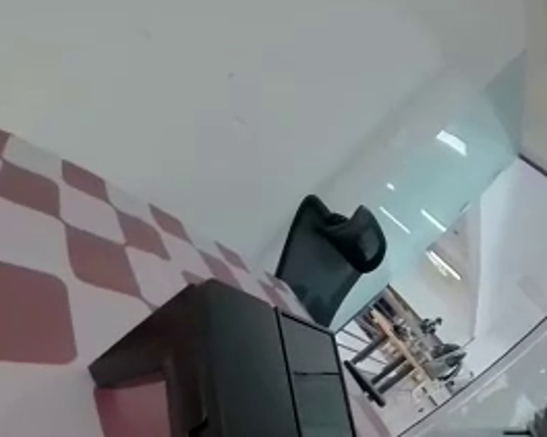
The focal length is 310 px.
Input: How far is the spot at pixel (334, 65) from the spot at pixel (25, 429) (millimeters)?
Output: About 1287 millimeters, straight-line.
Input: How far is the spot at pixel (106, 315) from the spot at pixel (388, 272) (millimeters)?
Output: About 2164 millimeters, straight-line.
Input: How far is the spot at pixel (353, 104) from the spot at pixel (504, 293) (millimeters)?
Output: About 2655 millimeters, straight-line.
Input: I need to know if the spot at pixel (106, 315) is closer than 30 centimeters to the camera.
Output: Yes.
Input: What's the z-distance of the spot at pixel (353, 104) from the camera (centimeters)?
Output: It's 129.5 centimeters away.
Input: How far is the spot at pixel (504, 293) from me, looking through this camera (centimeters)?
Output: The depth is 270.5 centimeters.
